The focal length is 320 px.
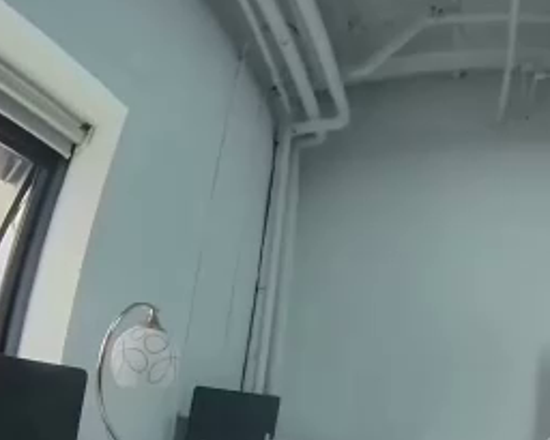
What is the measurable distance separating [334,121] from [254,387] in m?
1.646

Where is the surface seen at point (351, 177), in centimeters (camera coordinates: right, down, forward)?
(48.7, -28.3, 220.5)

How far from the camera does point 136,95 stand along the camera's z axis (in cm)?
99.3

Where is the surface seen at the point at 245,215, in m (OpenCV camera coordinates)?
(-0.141, -0.024, 1.640)

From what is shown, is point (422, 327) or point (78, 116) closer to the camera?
point (78, 116)

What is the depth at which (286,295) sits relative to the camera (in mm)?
1801

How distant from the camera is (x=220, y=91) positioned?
1.541m

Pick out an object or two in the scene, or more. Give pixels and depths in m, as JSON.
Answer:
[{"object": "lamp", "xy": [138, 359], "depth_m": 0.475}]

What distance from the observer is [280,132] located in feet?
7.176

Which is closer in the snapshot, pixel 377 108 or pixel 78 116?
pixel 78 116

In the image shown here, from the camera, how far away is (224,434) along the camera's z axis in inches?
39.56

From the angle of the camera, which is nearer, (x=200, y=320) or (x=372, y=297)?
(x=200, y=320)

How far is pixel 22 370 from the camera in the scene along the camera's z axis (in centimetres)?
44.1

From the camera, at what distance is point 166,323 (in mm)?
962

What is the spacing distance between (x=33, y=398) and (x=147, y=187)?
2.264 feet

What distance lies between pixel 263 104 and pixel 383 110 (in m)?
0.909

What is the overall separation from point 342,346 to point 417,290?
514 millimetres

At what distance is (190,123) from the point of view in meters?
1.269
